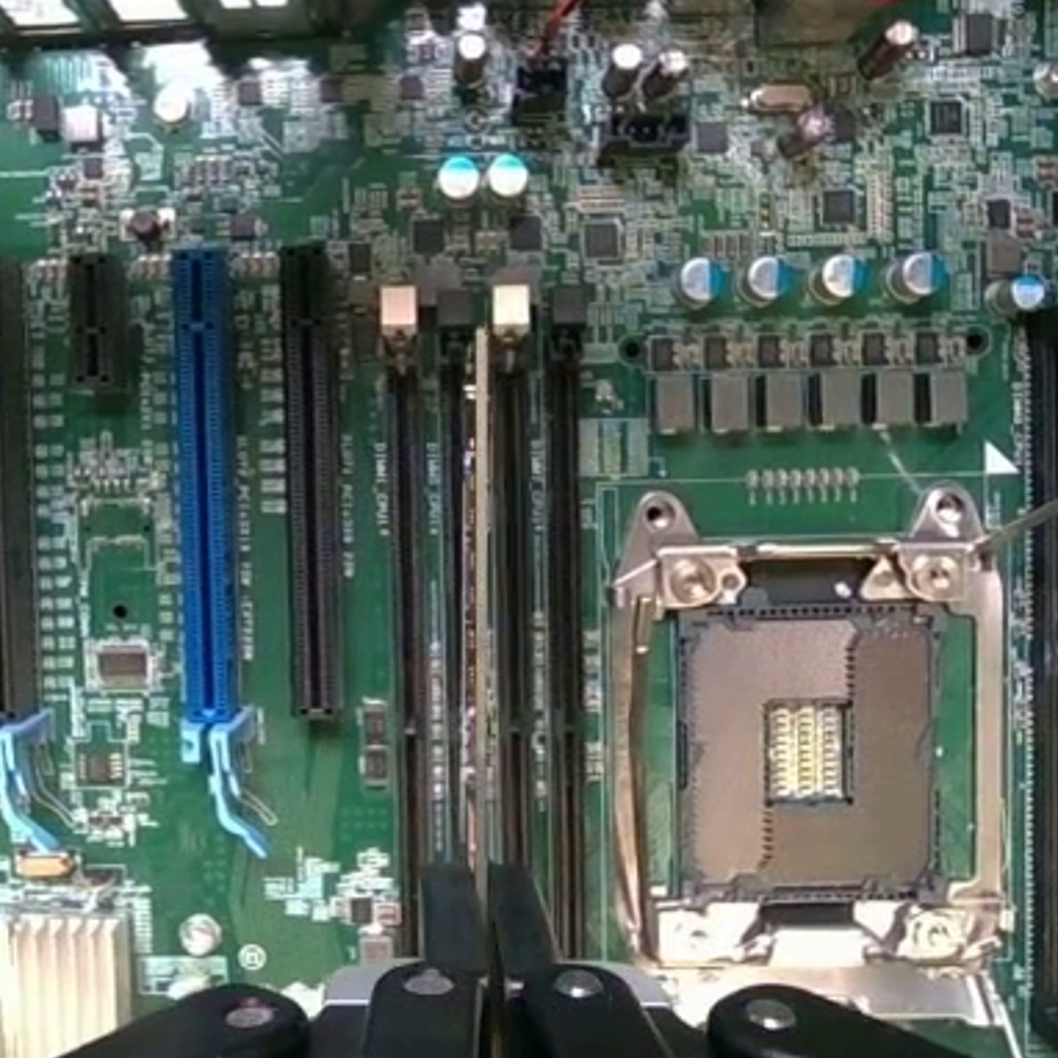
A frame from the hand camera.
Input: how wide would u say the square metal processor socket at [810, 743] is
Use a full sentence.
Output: A grasp on the square metal processor socket at [810, 743] requires a jaw opening of about 49 mm.
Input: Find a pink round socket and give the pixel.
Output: I can't spot any pink round socket.
